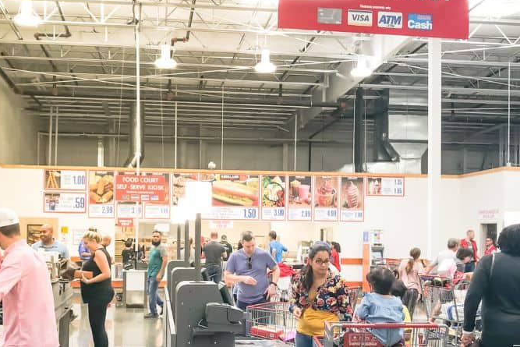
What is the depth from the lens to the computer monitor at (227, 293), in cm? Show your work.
Edges: (222, 282), (229, 304)
Physical span across the view ≈ 18.4 cm
Span in pixels = √((229 − 222)² + (304 − 282)²) = 23 px
Focal length ≈ 680 px
Distance from the camera = focal length × physical span / span in pixels = 680 × 18.4 / 23 = 544.0 cm
